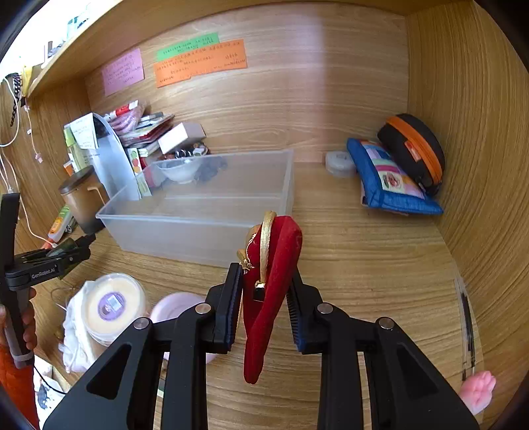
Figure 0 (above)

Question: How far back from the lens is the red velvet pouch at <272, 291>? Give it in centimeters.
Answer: Approx. 7.8cm.

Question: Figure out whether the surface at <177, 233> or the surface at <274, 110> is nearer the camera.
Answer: The surface at <177, 233>.

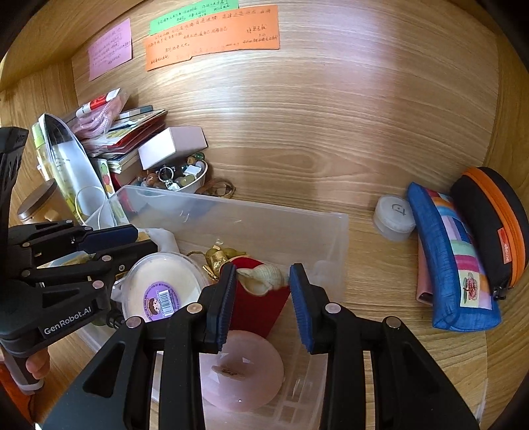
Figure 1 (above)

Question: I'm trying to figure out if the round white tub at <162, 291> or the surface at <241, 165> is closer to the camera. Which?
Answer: The round white tub at <162, 291>.

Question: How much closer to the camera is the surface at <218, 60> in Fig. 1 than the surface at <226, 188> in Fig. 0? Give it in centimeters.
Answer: 13.9cm.

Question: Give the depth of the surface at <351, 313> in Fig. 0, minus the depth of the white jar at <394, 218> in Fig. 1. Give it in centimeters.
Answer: -5.3cm.

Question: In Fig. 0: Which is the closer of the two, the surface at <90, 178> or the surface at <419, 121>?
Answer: The surface at <419, 121>.

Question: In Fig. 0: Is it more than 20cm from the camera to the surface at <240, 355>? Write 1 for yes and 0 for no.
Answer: 0

